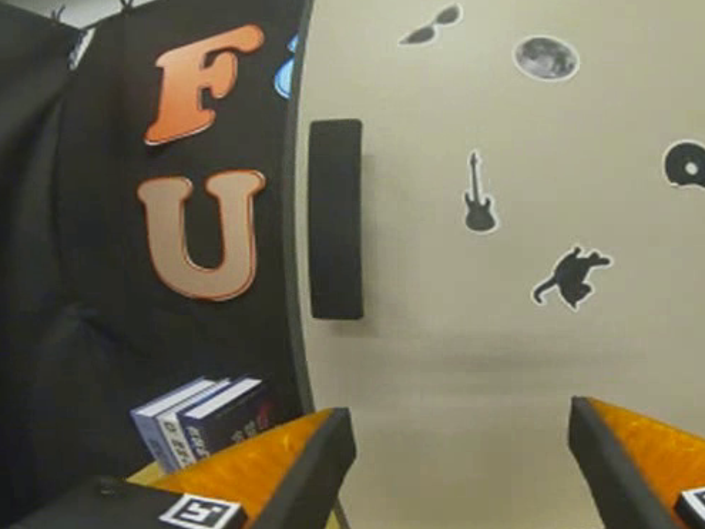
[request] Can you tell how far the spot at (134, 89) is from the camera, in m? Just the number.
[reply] 1.040
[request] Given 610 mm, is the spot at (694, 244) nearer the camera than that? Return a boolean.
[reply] True
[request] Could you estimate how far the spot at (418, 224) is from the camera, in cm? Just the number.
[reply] 30.4
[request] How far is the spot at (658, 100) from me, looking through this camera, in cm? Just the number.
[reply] 25.7
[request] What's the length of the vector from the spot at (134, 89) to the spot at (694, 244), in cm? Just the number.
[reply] 123.5
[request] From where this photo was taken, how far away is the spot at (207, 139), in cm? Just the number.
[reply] 99.1
